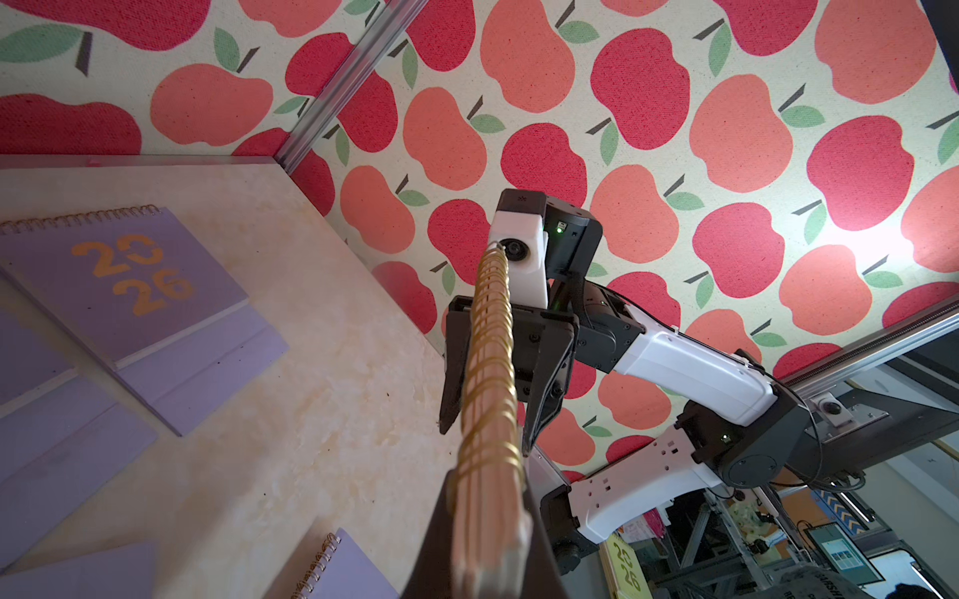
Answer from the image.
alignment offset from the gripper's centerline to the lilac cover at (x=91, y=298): Left by 13.2 inches, down by 1.9 inches.
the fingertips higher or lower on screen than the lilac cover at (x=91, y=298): Lower.
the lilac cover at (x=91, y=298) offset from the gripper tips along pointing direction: 7.8 inches.
